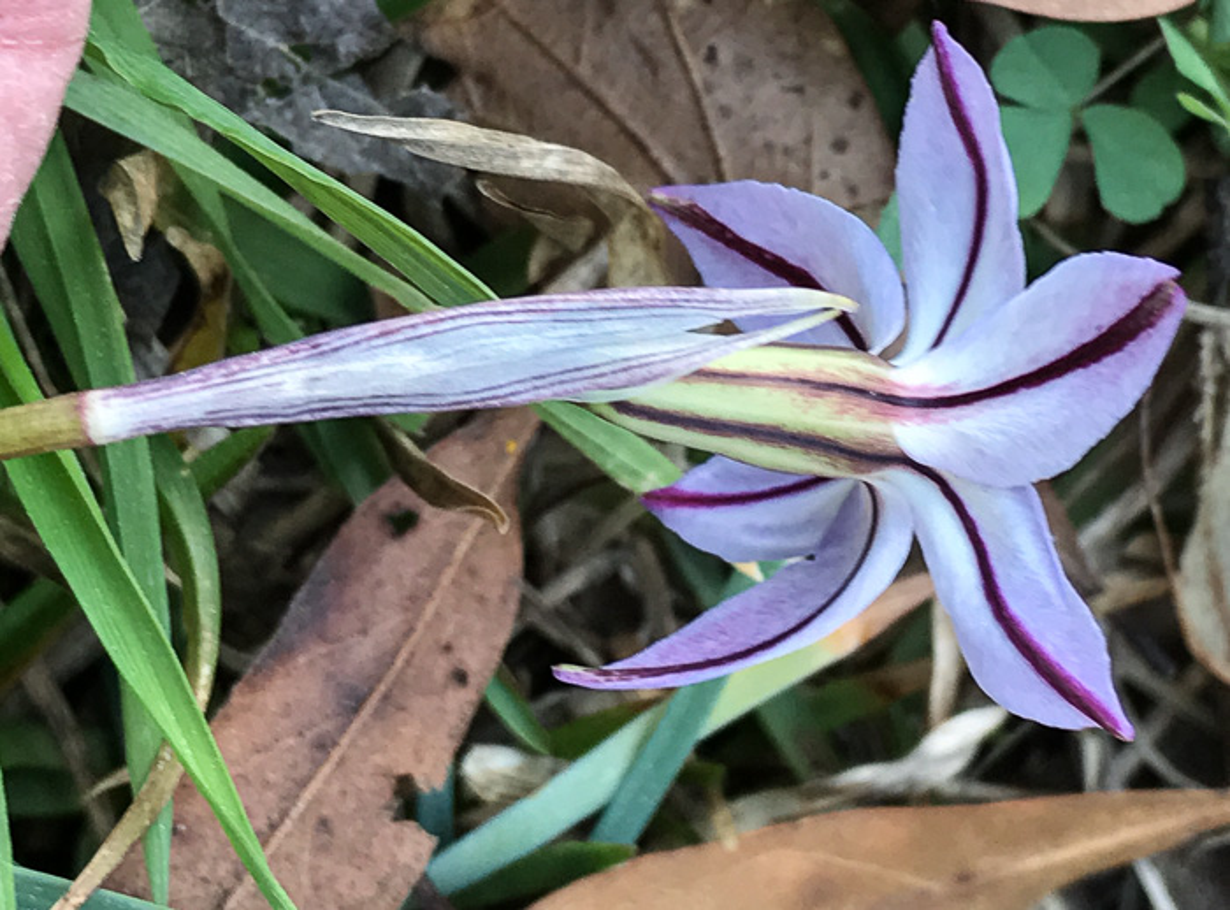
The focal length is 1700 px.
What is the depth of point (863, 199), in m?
0.09
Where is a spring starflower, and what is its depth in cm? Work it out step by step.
Location: (905, 415)
Edges: (821, 636), (974, 62)
Apparent span = √((974 − 821)² + (636 − 62)²) = 594 px
Physical span ≈ 2.4 cm
Depth = focal length × physical span / apparent span = 1700 × 2.4 / 594 = 6.9 cm
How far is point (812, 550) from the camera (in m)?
0.07
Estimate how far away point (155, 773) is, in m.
0.07
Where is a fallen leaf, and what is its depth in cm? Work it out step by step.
Location: (536, 167)
Edges: (318, 111), (663, 248)
Apparent span = √((663 − 318)² + (248 − 111)²) = 371 px
Physical span ≈ 1.6 cm
Depth = focal length × physical span / apparent span = 1700 × 1.6 / 371 = 7.3 cm
